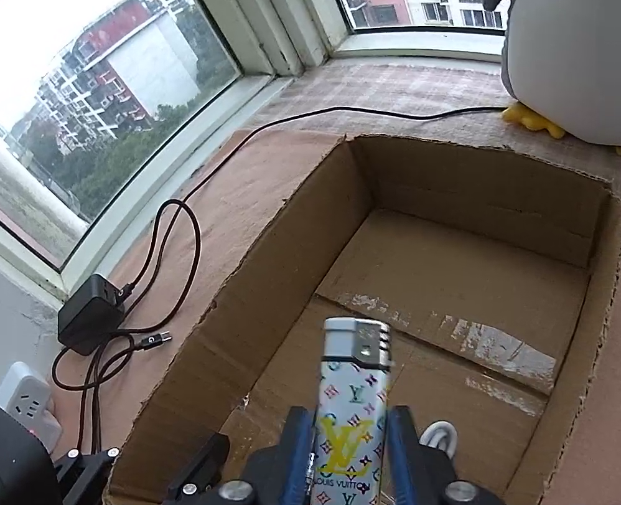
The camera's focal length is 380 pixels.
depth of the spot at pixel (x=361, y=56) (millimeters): 463
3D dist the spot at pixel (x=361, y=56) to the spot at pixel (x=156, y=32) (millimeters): 265
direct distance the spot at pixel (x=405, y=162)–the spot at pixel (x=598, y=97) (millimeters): 157
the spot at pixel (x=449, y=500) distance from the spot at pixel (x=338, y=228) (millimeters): 196
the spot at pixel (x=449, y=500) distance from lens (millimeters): 65
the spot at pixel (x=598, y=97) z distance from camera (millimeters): 200
